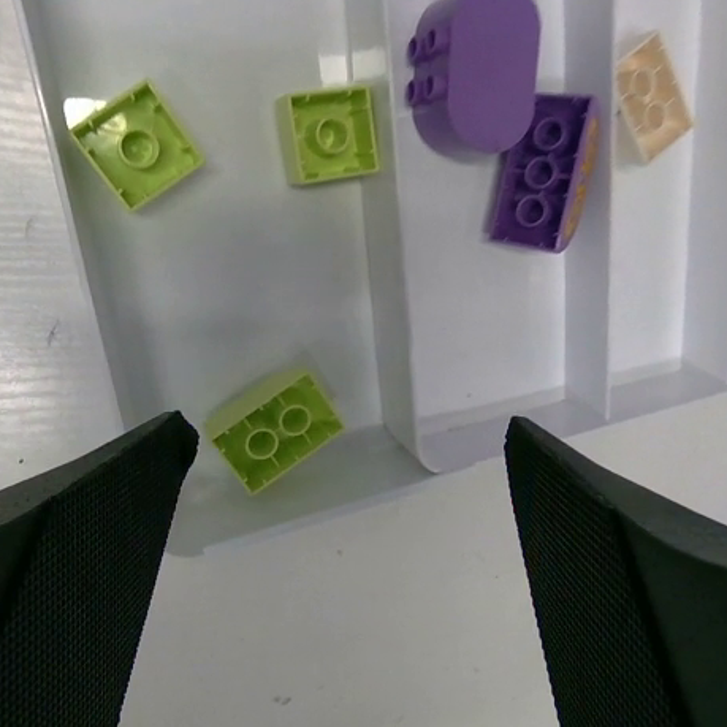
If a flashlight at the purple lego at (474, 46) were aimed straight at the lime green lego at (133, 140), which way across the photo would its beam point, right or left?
Left.

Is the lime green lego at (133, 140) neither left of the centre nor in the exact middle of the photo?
No.

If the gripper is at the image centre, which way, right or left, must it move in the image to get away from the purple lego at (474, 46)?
Left.

